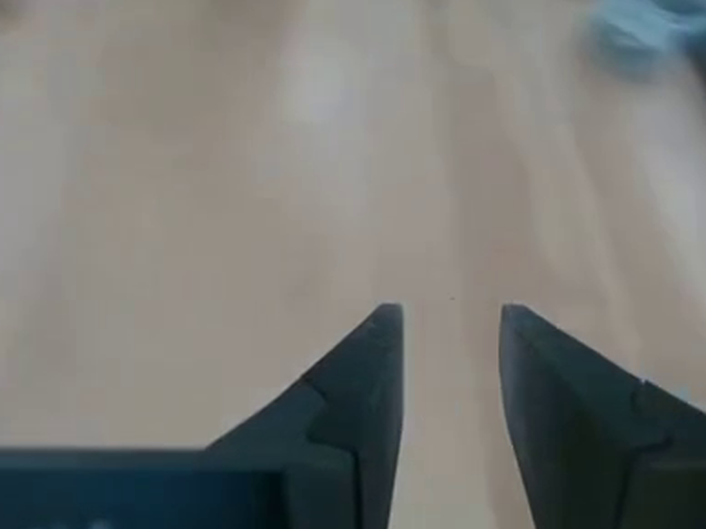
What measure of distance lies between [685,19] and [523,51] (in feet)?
0.403

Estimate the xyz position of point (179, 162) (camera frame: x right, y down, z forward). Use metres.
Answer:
(-0.086, -0.051, 0.299)

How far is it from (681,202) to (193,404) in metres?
0.319

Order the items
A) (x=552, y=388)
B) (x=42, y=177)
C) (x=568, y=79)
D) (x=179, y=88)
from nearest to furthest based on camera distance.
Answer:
(x=552, y=388) → (x=42, y=177) → (x=179, y=88) → (x=568, y=79)

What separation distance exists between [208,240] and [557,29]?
1.121 ft

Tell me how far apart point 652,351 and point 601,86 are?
0.223 metres

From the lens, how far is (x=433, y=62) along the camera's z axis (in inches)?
15.49

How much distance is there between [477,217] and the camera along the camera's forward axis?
0.320m

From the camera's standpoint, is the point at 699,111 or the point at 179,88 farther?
the point at 699,111

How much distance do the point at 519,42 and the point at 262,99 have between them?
0.700 ft

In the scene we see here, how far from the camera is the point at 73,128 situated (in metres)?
0.297

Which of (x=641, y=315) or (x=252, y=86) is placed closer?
(x=641, y=315)

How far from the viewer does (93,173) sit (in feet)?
0.933

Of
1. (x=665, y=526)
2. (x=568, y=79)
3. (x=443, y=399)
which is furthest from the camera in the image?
(x=568, y=79)

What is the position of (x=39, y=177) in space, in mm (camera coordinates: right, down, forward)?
(-142, -40, 277)

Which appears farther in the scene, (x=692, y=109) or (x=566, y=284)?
(x=692, y=109)

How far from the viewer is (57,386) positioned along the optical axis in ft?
0.744

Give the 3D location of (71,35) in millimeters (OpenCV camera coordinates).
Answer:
(-156, -128, 335)

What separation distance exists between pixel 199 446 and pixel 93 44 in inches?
9.27

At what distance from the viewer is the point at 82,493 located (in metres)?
0.036

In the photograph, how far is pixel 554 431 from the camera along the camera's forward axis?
0.080m

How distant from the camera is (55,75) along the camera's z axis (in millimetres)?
314

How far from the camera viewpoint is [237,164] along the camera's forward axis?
0.306 m
